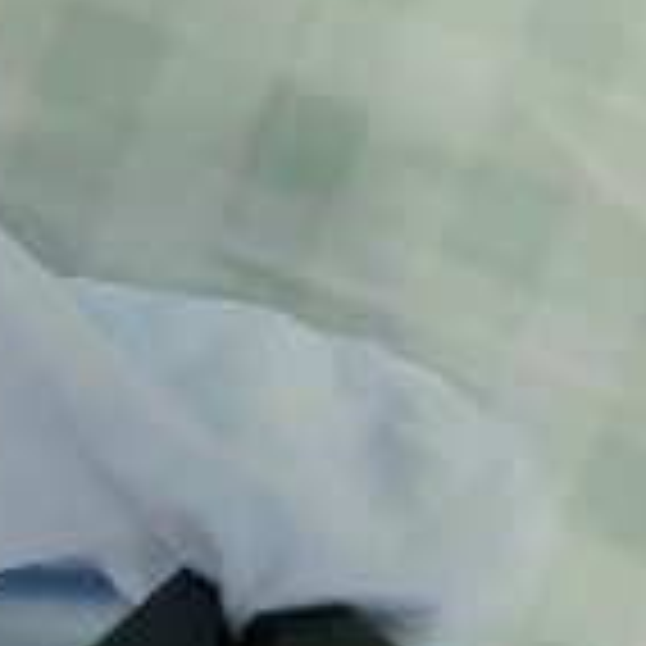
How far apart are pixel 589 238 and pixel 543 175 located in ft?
0.092

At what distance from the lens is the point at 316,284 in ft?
1.231

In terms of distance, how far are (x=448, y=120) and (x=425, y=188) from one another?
2.6 cm

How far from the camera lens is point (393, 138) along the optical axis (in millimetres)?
379

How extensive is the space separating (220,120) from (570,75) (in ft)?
0.414

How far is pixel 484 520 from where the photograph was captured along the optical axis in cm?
37.4

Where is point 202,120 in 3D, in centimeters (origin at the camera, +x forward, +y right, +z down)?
(37.2, -4.3, -7.2)

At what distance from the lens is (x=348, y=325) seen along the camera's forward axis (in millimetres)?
376

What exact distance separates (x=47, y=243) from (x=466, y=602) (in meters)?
0.195

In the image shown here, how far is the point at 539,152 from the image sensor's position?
38.5 centimetres

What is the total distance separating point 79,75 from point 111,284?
2.95 inches

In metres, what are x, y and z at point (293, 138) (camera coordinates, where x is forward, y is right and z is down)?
(0.376, -0.011, -0.066)

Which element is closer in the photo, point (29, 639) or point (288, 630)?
point (288, 630)

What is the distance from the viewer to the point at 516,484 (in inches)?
14.96

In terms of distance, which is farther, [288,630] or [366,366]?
[366,366]

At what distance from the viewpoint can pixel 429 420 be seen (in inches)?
14.63

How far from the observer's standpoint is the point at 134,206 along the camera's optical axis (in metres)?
0.369

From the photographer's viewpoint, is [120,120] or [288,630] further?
[120,120]

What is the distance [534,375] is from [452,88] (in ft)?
0.350

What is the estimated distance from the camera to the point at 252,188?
37.3 cm

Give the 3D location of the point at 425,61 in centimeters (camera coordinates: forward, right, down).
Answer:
(38.1, 3.6, -9.3)
